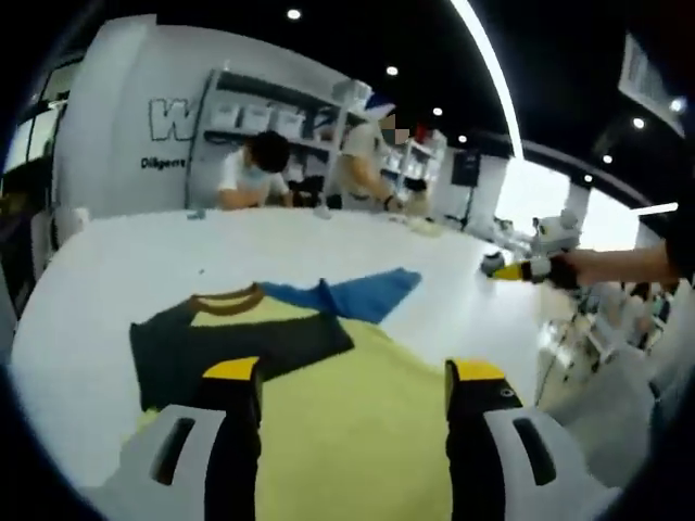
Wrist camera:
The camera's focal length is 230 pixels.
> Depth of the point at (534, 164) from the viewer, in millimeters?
2989 millimetres
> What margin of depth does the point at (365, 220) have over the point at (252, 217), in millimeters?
365 millimetres
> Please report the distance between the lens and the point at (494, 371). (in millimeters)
82 millimetres
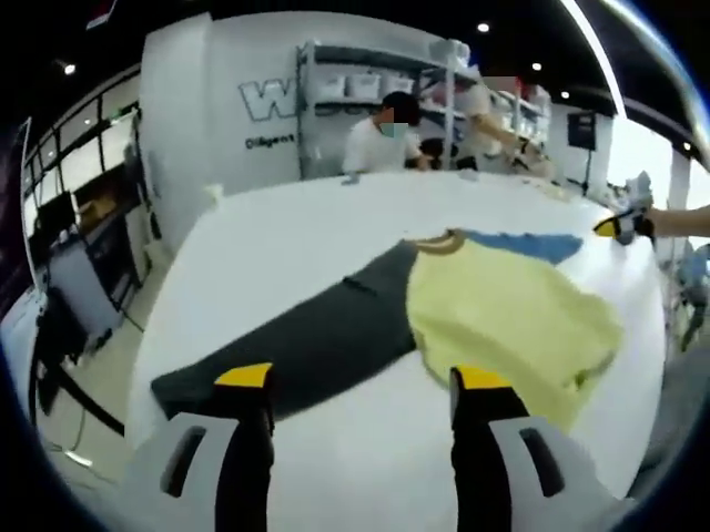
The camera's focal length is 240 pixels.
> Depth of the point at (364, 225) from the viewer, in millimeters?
551 millimetres
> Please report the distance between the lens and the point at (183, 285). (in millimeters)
352 millimetres
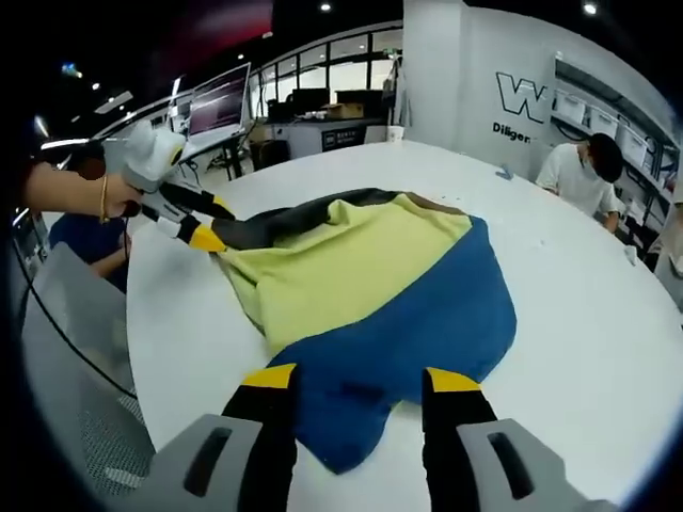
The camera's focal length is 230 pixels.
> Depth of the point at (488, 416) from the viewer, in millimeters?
55 millimetres
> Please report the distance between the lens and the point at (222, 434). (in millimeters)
48 millimetres
